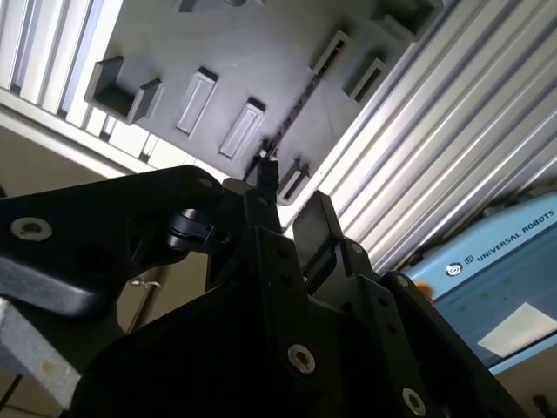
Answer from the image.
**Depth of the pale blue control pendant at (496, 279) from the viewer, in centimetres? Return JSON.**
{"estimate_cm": 36.6}

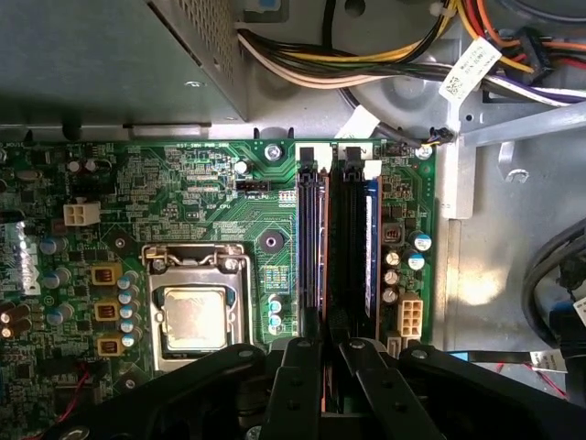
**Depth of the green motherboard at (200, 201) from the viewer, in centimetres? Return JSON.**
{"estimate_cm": 17.6}

